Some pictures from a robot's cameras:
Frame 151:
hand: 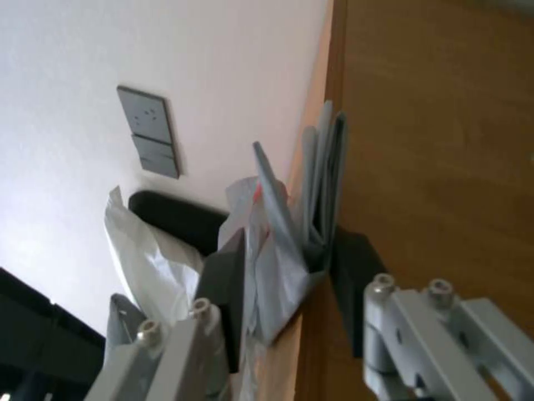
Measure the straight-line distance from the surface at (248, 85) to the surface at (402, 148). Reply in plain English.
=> approx 27.5 cm
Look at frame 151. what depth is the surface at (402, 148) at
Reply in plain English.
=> Estimated at 18.4 cm.
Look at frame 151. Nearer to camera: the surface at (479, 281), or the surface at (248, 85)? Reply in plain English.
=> The surface at (479, 281) is closer to the camera.
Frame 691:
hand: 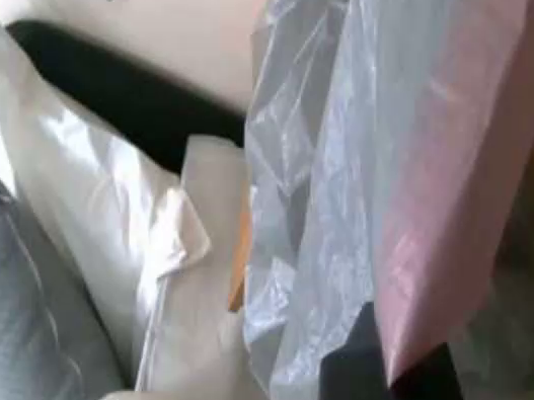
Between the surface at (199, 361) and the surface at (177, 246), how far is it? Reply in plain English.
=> My estimate is 12.9 cm.
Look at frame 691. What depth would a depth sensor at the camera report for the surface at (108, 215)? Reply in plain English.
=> The surface at (108, 215) sits about 79.9 cm away.
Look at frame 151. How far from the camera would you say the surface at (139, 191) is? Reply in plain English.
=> 69.4 cm.
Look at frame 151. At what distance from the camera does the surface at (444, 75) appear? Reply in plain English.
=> Its depth is about 22.0 cm.
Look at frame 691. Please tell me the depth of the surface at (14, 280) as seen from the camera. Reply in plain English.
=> Looks like 74.4 cm.
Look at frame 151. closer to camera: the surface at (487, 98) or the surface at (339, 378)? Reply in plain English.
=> It looks like the surface at (339, 378) is nearer.
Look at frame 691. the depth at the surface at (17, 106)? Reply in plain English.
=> 81.1 cm, roughly.
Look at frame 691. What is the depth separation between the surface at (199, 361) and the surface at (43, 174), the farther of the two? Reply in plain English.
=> I'd say 13.5 cm.
